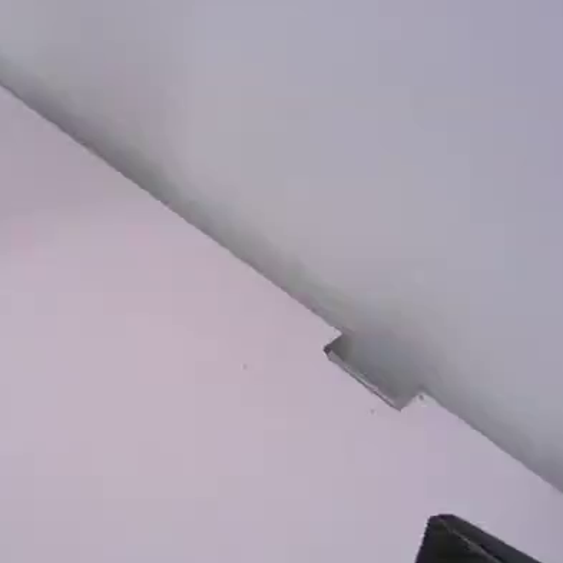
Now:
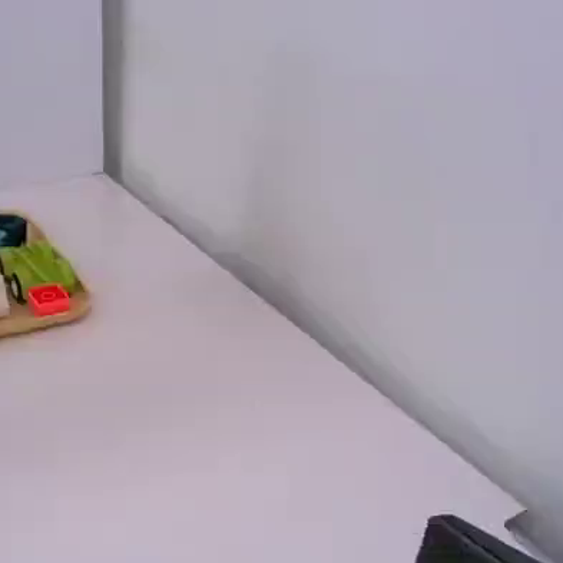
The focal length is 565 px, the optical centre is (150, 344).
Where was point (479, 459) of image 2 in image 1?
[298, 293]
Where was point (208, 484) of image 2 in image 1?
[37, 341]
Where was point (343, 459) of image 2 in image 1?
[173, 303]
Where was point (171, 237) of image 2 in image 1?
out of view
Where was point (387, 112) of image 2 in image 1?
out of view
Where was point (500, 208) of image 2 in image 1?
[311, 31]
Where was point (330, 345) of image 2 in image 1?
[161, 197]
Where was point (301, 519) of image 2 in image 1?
[132, 363]
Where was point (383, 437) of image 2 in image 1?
[211, 280]
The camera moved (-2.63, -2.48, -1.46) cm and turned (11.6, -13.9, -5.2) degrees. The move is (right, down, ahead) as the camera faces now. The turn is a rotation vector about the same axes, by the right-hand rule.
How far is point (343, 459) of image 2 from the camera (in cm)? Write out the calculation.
Match in image 1: (173, 303)
Lens distortion: small
Corrected for the turn = (173, 303) rotated by (-11.6, 13.9, 5.2) degrees = (314, 428)
Parallax in y = 428 - 459 = -31 px
Pixels from centre = 428 - 344 = 84 px
Depth = (focal length * move down - pixels from centre * move ahead) / parallax = (565 * (-2.48) - 84 * (-1.46)) / (-31) = (-1401.2 - (-122.64)) / (-31) = -1278.56 / (-31) = 41.2 cm
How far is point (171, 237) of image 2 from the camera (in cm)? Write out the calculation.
Match in image 1: out of view, so can't triangulate
Depth ≈ 70.4 cm
